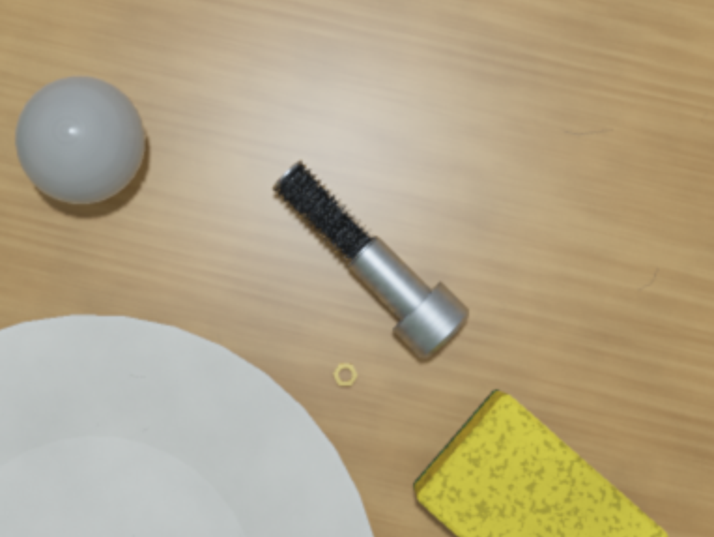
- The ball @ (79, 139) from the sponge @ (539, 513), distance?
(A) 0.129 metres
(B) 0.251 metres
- B
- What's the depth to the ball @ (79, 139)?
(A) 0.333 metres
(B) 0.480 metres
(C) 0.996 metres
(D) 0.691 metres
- B
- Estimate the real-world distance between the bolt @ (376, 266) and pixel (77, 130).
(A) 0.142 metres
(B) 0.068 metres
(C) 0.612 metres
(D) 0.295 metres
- A
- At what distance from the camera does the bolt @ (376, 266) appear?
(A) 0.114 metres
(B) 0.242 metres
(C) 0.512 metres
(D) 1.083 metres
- C
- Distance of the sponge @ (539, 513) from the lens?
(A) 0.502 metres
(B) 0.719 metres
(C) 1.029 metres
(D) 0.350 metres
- A
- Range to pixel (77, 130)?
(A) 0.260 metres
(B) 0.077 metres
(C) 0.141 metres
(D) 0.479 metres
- D
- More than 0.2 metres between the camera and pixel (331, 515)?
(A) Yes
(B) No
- A
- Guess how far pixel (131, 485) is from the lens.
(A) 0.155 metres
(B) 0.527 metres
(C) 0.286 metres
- B
